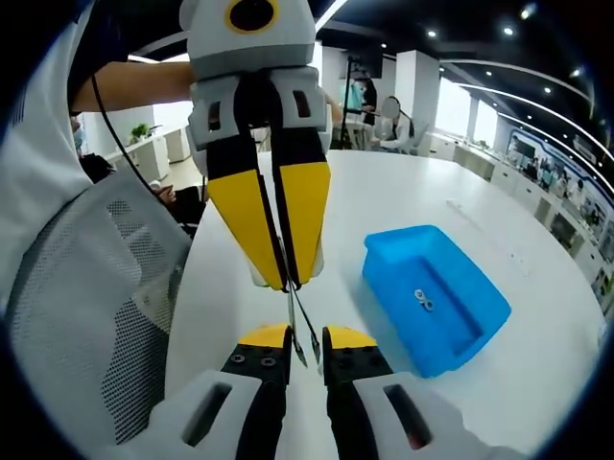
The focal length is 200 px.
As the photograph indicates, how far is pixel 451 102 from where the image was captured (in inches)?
118.39

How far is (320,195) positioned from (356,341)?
6.8cm

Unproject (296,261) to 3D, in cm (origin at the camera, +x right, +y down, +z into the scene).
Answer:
(-0.5, 1.0, 7.5)

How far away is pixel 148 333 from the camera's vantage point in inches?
6.21

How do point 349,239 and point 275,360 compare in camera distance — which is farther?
point 349,239

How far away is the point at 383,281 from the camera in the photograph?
198 mm

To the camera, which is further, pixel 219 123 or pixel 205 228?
pixel 205 228

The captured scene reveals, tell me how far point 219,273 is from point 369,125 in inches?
97.23

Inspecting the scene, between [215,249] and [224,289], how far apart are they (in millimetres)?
80

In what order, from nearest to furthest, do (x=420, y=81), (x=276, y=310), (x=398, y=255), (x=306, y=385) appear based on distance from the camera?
(x=306, y=385)
(x=276, y=310)
(x=398, y=255)
(x=420, y=81)

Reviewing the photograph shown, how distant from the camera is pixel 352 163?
62.7 cm

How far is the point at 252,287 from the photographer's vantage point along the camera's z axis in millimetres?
224

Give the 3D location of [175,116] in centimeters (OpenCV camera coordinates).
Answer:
(-279.2, -245.8, 298.9)

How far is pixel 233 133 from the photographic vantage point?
3.10 inches

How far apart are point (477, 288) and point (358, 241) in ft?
0.61

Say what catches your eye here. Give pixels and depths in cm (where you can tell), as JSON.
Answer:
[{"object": "container", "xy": [389, 288], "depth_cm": 19.0}, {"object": "tweezers", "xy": [293, 321]}]

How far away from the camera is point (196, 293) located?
0.683 ft

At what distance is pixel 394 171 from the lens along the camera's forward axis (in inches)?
23.61
